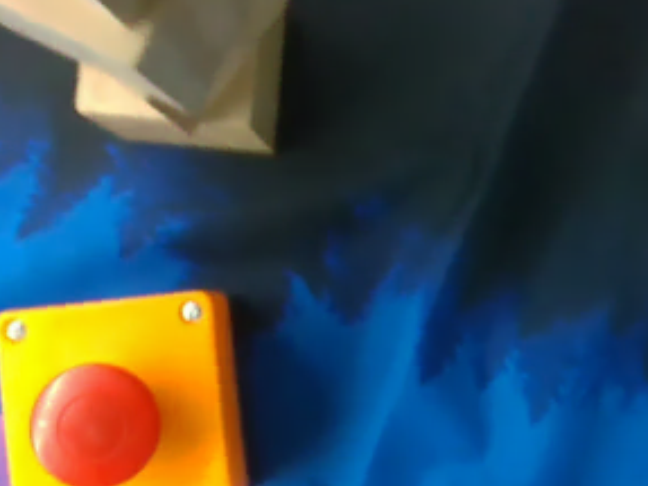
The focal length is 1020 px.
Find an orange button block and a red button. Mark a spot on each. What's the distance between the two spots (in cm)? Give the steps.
Orange button block: at (116, 367), depth ≈ 32.4 cm
Red button: at (95, 414), depth ≈ 31.8 cm
Gap in the image plane ≈ 1.5 cm
Depth gap = 32.4 - 31.8 = 0.6 cm
Distance = √(gap in the image plane² + depth gap²) = √(1.5² + 0.6²) = 1.6 cm
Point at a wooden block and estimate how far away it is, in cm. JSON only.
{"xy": [240, 120], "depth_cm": 34.6}
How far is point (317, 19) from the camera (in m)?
0.41
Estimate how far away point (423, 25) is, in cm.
40.4
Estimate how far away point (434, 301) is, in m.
0.40
